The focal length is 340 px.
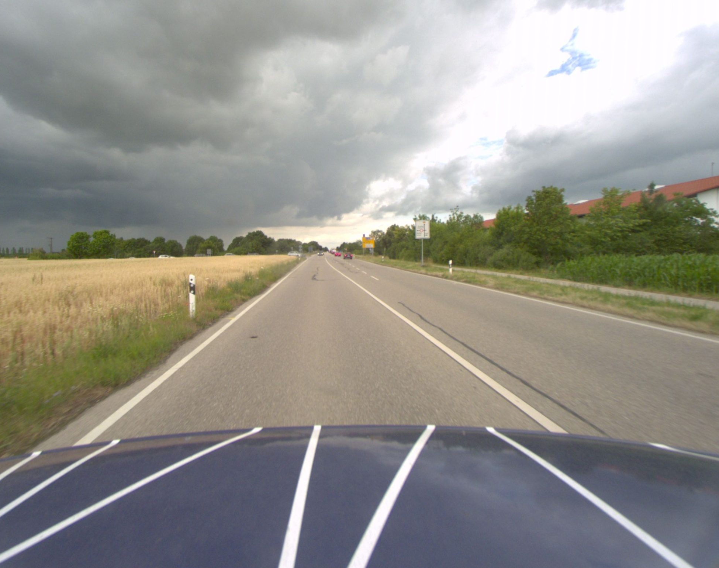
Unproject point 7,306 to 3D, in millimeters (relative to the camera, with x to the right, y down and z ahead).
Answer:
(-6504, 433, 5462)

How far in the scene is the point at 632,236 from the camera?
27.9m

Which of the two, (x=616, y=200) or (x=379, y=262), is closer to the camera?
(x=616, y=200)

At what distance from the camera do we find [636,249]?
27.7 m

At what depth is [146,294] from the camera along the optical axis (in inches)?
345

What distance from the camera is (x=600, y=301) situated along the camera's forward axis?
10.3 m

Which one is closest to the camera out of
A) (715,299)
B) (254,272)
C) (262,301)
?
(262,301)

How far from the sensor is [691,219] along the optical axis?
31.1 m

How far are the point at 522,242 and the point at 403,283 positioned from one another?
767 inches

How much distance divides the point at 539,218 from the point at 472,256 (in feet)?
28.8

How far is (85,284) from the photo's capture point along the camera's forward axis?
8.46 meters

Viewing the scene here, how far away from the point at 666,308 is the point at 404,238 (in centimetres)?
6591

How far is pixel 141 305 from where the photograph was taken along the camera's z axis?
25.3ft

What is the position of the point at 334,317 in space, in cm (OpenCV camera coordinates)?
(-71, 82, 857)

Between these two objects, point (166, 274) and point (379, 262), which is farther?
point (379, 262)

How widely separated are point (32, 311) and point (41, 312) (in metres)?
0.31

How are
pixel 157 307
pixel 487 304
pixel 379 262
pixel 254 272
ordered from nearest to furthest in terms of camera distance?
pixel 157 307, pixel 487 304, pixel 254 272, pixel 379 262

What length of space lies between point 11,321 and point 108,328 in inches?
57.6

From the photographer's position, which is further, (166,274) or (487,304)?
(166,274)

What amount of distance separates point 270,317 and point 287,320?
707mm

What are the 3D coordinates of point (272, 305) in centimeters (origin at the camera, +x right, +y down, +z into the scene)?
(-285, 67, 1057)

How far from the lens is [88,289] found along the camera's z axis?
7652 mm

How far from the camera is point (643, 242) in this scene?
27.7 m
